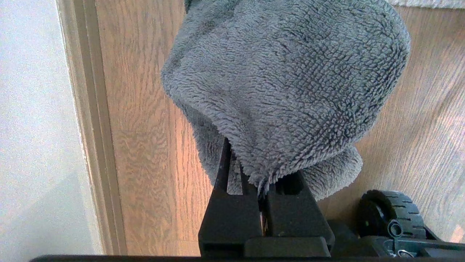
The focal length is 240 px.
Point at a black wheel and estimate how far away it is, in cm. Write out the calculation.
Location: (386, 210)
Opposite edges: (356, 212), (420, 215)
Size in pixels = sqrt((420 - 356)^2 + (215 - 212)^2) = 64 px
Real size: about 12.6 cm
Distance from the camera = focal length * real size / size in pixels = 240 * 12.6 / 64 = 47.2 cm
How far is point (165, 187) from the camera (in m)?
0.571
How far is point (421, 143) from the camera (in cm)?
50.5
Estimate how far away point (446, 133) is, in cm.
49.5
